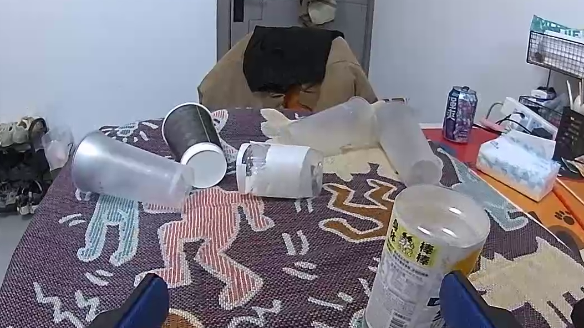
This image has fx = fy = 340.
Need the white-wrapped cup near [267, 171]'s length. (in cm)
Roughly 10.9 cm

Determine whether the white-wrapped cup near [267, 171] is narrower than 20 cm. Answer yes or no.
Yes

Say which is nearer to the lens: the dark paper cup near [190, 136] or the frosted tumbler near [107, 166].
The frosted tumbler

Looking at this photo, what's the depth of the white-wrapped cup near [267, 171]? (in cm)
Roughly 41.5 cm

